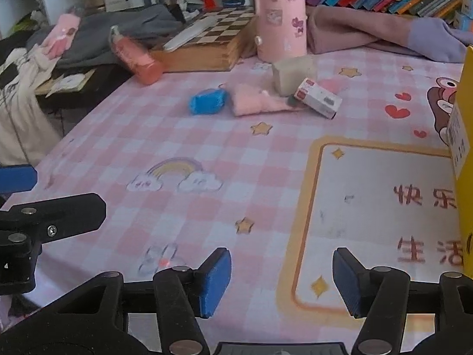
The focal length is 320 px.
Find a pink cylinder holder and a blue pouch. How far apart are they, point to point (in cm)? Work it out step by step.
Pink cylinder holder: pixel (281, 16), depth ≈ 44.9 cm
Blue pouch: pixel (207, 102), depth ≈ 39.0 cm
Difference in the image plane ≈ 17.7 cm
Depth difference = 44.9 - 39.0 = 5.9 cm
Total distance = √(difference in the image plane² + depth difference²) = √(17.7² + 5.9²) = 18.7 cm
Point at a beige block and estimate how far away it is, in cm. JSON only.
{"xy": [290, 75], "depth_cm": 38.9}
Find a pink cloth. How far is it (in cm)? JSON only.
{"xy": [257, 100], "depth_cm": 38.5}
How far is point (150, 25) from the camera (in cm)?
54.7
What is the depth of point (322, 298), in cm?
21.7
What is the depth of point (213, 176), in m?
0.31
